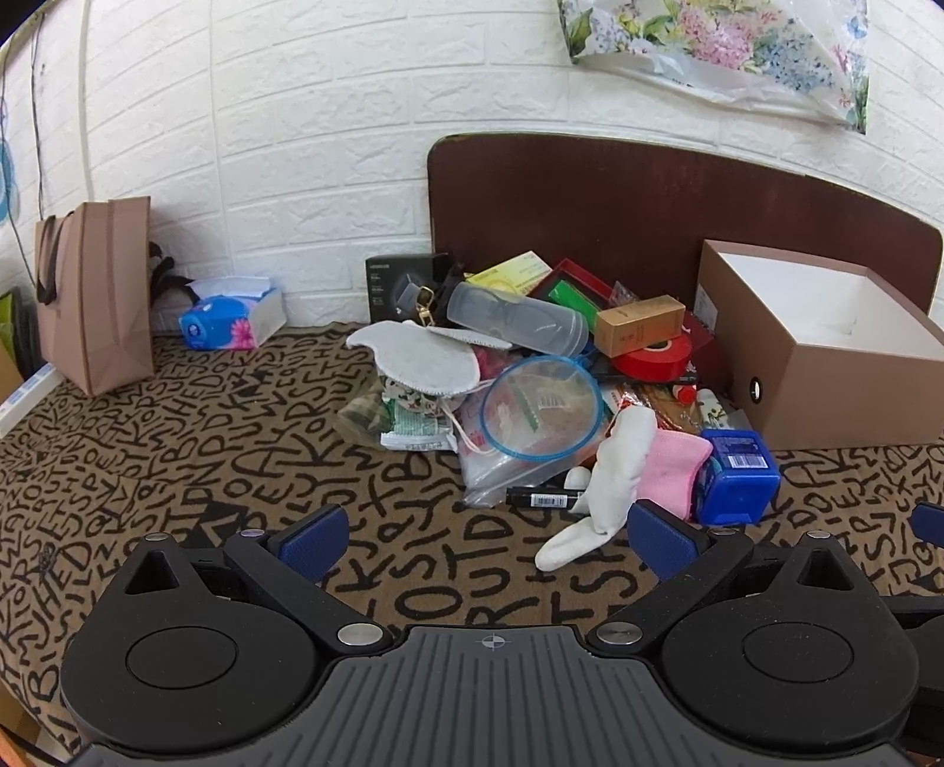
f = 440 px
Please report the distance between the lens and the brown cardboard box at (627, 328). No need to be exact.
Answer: 33 centimeters.
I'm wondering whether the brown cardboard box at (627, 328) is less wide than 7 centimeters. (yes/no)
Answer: Yes.
